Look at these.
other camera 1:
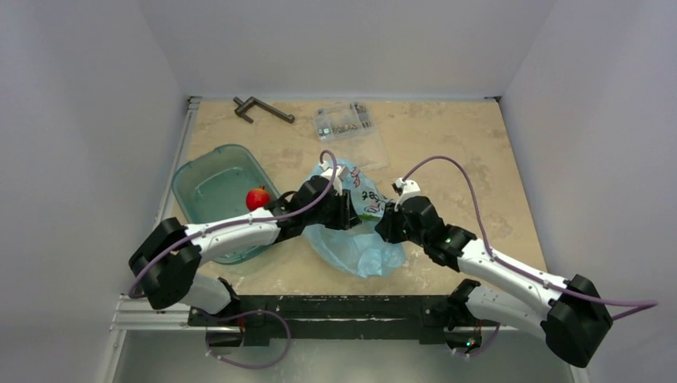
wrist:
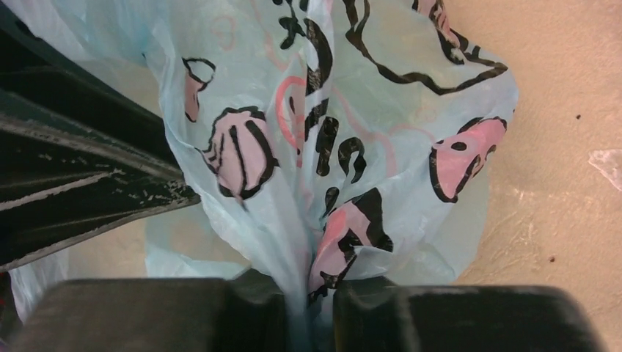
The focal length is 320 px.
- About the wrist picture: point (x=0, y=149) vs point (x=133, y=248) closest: Point (x=0, y=149).
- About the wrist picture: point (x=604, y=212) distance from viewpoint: 7 in.
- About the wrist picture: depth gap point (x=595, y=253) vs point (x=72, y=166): 3 in.
